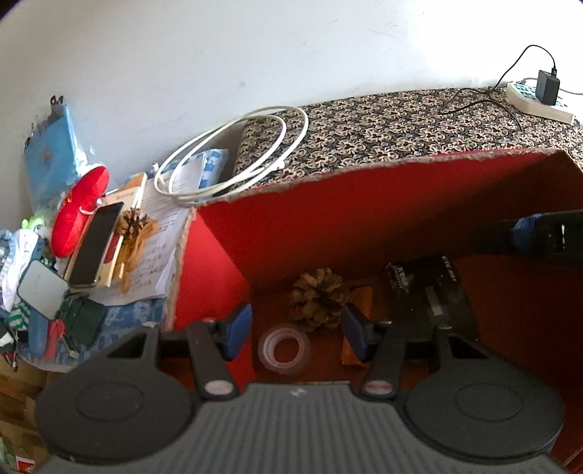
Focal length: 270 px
Input: Compare the depth of the phone and the red cardboard box; which is closer to the camera?
a: the red cardboard box
b: the phone
Output: a
Input: What gripper opening do I need for the pine cone?
a: 7.1 centimetres
b: 4.9 centimetres
c: 10.3 centimetres
Output: b
Input: Can you tell me whether the pine cone or the red oval case is closer to the camera?
a: the red oval case
b: the pine cone
Output: b
